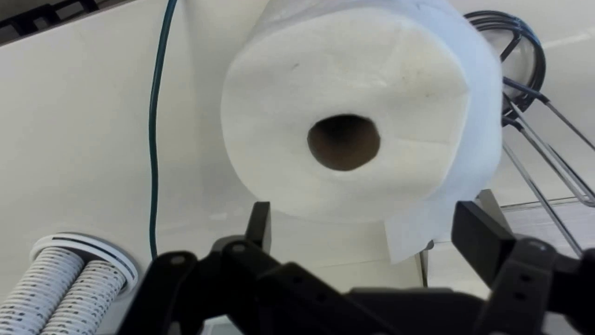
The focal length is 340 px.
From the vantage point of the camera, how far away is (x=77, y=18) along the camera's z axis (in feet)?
1.488

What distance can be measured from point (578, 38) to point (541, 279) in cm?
46.8

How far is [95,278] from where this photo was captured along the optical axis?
725mm

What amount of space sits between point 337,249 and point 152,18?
0.523m

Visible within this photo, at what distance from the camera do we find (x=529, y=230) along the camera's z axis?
0.574 meters

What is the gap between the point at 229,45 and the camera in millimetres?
453

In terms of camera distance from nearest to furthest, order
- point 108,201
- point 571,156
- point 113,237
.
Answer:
1. point 571,156
2. point 108,201
3. point 113,237

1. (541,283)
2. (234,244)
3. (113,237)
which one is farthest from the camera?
(113,237)

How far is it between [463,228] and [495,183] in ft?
1.598

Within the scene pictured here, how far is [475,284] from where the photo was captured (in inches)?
22.96

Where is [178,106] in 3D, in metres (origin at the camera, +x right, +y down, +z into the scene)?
(-0.184, -0.097, 0.519)

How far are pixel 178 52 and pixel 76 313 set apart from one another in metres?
0.555

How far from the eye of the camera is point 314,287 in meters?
0.089

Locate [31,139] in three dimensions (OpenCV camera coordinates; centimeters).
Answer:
(-46.1, -5.2, 58.7)

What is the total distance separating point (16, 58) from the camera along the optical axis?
49.4cm

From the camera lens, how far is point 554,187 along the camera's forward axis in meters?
0.569

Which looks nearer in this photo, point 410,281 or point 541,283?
point 541,283

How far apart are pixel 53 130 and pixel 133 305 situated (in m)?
0.616

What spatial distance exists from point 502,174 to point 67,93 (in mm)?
700

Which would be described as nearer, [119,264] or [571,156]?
[571,156]

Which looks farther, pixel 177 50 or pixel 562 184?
pixel 562 184

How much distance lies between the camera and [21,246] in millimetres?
795

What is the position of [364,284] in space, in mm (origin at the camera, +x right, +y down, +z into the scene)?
(135, 240, 710)
